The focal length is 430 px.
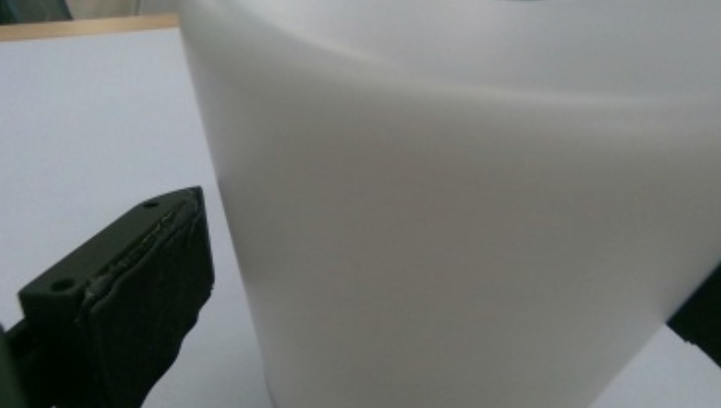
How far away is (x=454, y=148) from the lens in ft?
0.136

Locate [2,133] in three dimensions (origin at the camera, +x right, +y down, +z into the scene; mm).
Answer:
(-189, -38, 232)

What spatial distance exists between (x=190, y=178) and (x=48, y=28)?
27.2 centimetres

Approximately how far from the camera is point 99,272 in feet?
0.209

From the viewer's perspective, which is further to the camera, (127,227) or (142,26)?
(142,26)

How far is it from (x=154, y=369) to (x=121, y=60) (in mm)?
287

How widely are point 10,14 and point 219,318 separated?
1486 mm

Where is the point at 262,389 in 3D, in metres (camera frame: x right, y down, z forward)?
(-0.031, 0.059, 0.138)

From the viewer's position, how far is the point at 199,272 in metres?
0.082

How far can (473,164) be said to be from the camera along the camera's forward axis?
41 millimetres

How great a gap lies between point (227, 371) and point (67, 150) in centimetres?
15.8

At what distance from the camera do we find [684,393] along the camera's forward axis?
137mm

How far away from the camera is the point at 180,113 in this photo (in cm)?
25.1

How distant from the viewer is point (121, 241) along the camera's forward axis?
0.071 meters

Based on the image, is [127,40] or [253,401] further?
[127,40]

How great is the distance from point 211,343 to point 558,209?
5.32 inches

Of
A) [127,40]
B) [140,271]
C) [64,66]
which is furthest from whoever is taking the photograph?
[127,40]

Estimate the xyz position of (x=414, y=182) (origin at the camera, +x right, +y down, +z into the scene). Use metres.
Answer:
(0.005, -0.002, 0.043)

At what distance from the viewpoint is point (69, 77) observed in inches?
10.95

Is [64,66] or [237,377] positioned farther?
[64,66]

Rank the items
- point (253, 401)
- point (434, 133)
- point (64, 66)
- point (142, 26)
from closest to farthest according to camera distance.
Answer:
point (434, 133) → point (253, 401) → point (64, 66) → point (142, 26)

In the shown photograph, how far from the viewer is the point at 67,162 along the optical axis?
217 mm
